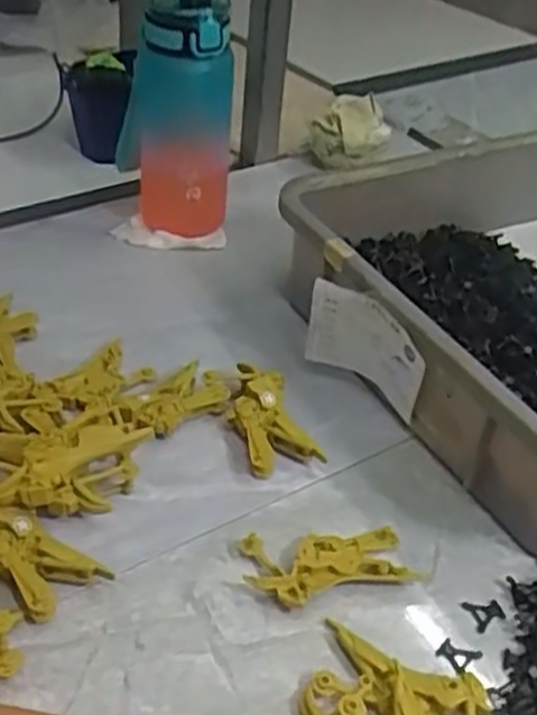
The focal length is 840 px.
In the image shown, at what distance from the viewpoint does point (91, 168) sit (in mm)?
909

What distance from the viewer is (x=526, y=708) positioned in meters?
0.434

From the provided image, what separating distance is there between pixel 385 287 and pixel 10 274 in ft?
1.339

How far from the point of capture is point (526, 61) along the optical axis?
3.940 feet

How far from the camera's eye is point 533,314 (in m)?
0.682

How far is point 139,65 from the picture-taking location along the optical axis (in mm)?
747

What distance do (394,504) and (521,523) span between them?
0.081m

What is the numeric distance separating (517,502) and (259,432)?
0.172 meters

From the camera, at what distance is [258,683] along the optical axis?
441 millimetres

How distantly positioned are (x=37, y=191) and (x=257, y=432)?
20.26 inches

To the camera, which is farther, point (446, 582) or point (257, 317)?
point (257, 317)

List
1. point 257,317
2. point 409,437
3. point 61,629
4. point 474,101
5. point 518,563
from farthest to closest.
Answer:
point 474,101, point 257,317, point 409,437, point 518,563, point 61,629

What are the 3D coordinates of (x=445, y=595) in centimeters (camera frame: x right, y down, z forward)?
(10.4, 14.0, 49.3)

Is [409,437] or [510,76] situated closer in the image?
[409,437]

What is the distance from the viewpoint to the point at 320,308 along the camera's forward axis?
1.980 feet

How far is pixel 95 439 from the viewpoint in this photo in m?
0.523

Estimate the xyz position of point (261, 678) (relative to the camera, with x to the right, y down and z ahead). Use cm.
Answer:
(-0.4, 17.3, 44.4)

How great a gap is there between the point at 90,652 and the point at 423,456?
0.270 m

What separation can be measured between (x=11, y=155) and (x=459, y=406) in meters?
0.632

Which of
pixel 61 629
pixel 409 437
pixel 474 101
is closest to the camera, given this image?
pixel 61 629

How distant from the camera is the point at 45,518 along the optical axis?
20.01 inches

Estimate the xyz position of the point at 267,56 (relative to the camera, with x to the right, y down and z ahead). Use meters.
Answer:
(-0.002, -0.307, 0.880)

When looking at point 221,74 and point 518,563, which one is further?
point 221,74
